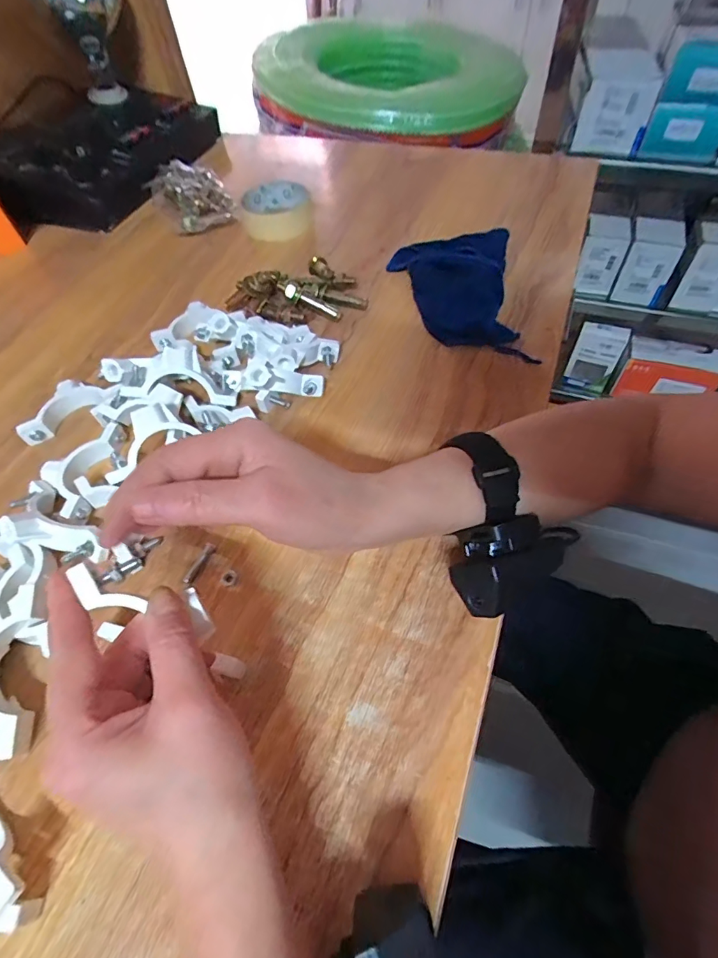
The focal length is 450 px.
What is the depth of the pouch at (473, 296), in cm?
43.6
